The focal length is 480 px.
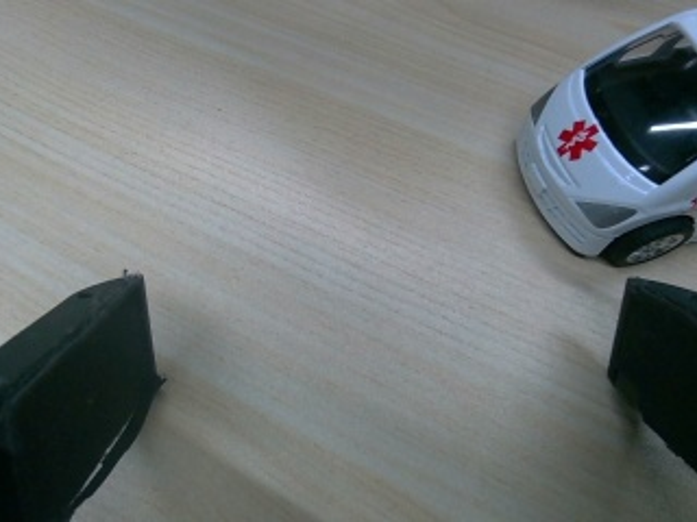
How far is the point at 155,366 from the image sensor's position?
0.098 m

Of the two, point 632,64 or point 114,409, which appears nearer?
point 114,409

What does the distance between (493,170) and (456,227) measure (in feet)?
0.068

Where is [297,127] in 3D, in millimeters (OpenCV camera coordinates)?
(-14, -36, 129)

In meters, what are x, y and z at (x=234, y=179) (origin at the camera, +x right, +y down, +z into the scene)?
(-0.029, -0.021, 0.120)

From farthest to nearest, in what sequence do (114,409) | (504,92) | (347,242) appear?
(504,92)
(347,242)
(114,409)

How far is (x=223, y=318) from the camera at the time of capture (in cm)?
10.3

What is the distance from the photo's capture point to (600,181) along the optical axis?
97 millimetres

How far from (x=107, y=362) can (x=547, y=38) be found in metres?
0.147

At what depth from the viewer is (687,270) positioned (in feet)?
0.362

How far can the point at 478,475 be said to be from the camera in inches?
3.54

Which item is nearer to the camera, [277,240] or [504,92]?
[277,240]

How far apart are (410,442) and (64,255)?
0.089 metres

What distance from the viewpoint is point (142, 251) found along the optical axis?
0.363 ft

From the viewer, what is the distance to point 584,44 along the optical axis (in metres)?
0.144

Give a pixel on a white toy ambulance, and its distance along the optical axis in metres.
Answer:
(678, 131), 0.089 metres

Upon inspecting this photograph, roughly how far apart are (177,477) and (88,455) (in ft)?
0.089

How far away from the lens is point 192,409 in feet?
0.309
